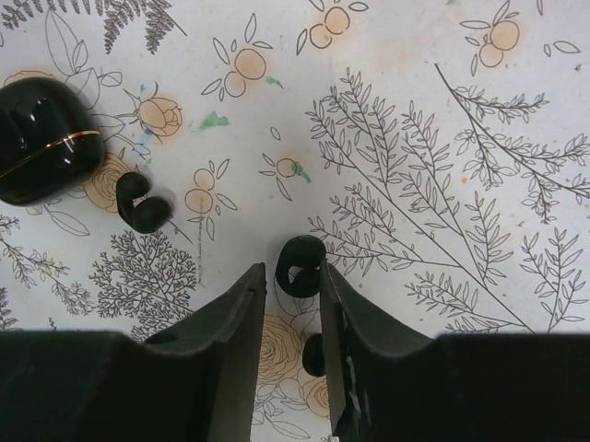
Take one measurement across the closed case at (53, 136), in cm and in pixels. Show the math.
Physical size: about 4.5 cm
Opposite edges: (53, 79), (53, 193)
Apparent size = 193 - 79 = 114 px
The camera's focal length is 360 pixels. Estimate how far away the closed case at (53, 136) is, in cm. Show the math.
Distance from the camera = focal length * physical size / apparent size = 360 * 4.5 / 114 = 14.2 cm
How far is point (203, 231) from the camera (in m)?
0.164
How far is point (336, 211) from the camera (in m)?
0.154
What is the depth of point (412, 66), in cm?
13.6
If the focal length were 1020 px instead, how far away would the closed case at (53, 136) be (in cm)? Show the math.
Distance from the camera = focal length * physical size / apparent size = 1020 * 4.5 / 114 = 40.3 cm
